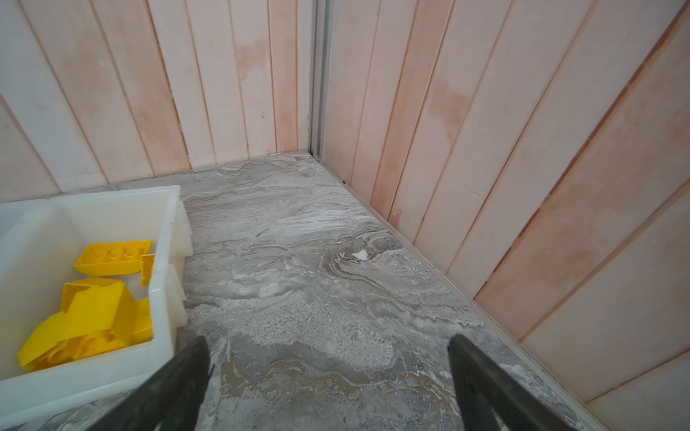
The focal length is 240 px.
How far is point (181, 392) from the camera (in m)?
0.08
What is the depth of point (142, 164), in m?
0.46
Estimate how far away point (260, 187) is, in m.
0.44
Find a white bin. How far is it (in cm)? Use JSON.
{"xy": [49, 229], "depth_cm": 22.7}
